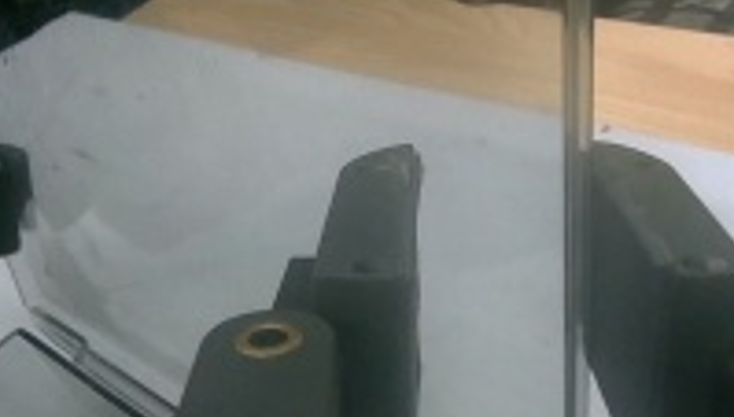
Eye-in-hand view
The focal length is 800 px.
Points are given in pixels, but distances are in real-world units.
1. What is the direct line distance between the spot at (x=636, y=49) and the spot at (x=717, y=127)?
7.1 cm
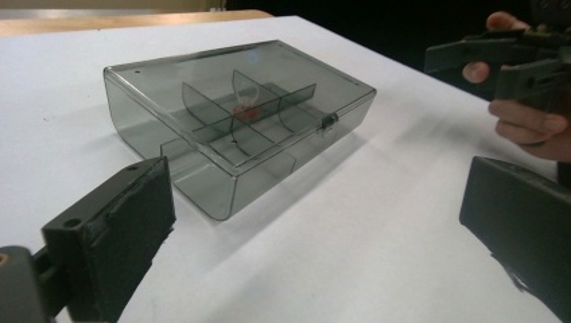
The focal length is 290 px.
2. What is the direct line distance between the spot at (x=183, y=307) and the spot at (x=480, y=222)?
12.7 cm
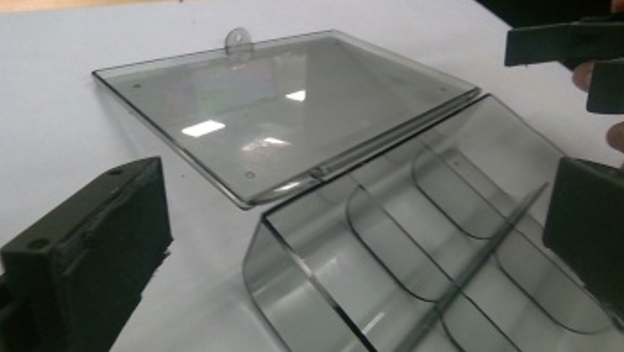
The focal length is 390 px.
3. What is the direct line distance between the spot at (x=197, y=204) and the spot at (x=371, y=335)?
9.1 cm
